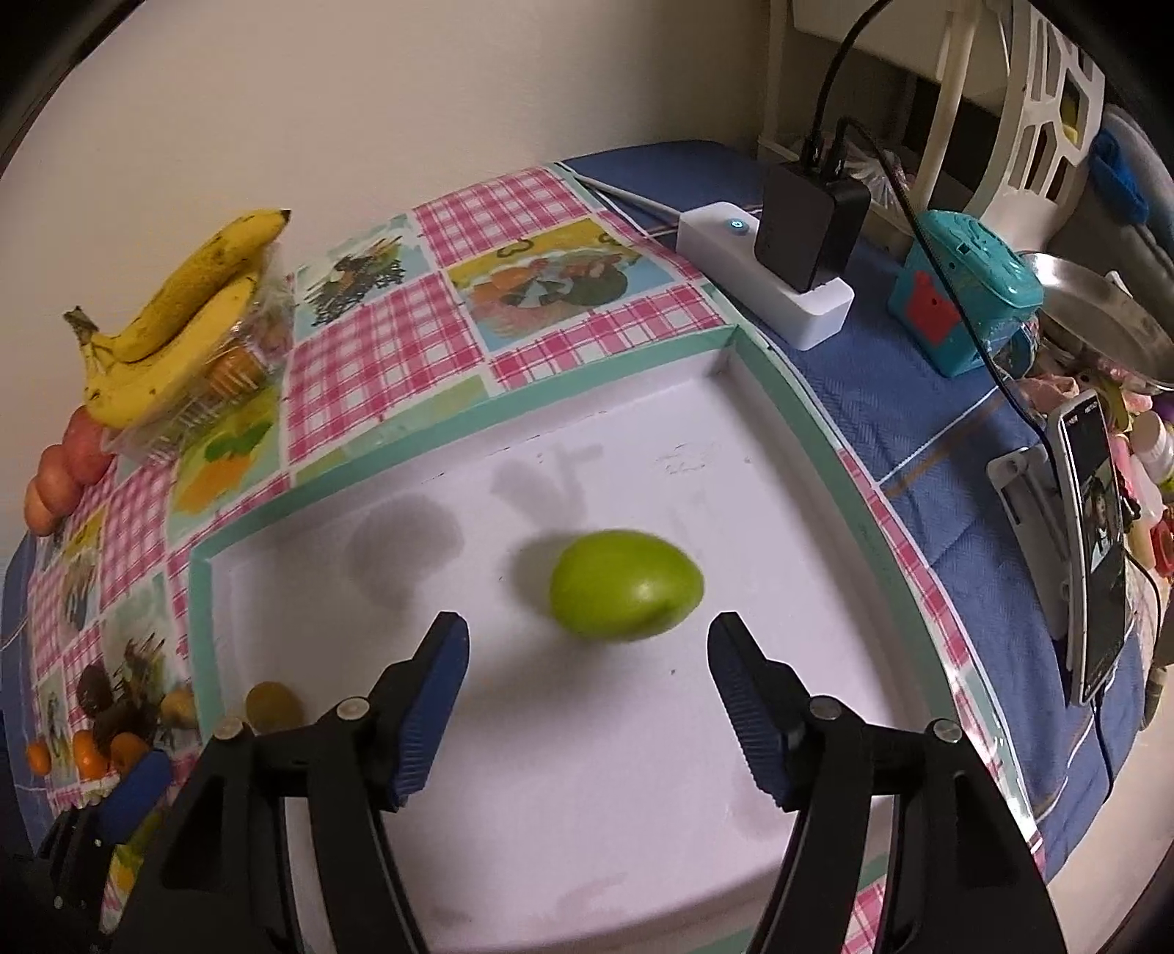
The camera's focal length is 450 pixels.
Would pulling the yellow-brown fruit at (274, 705) toward the green fruit at (626, 595) mean dragging it to the right in the image?
[1] yes
[2] no
1
A lid slides in horizontally and hides the green fruit at (626, 595) only after hiding the yellow-brown fruit at (274, 705). From which side of the image does it enter: left or right?
[1] right
[2] left
2
Were both items moved onto the same ray from the camera without changing their distances, which would be the occluder, the power strip or the yellow-brown fruit at (274, 705)?
[1] the yellow-brown fruit
[2] the power strip
1
Suppose a depth sensor's output is colored so far things are bright and near things are dark. Which of the power strip or the green fruit at (626, 595) shows up brighter?
[1] the green fruit
[2] the power strip
2
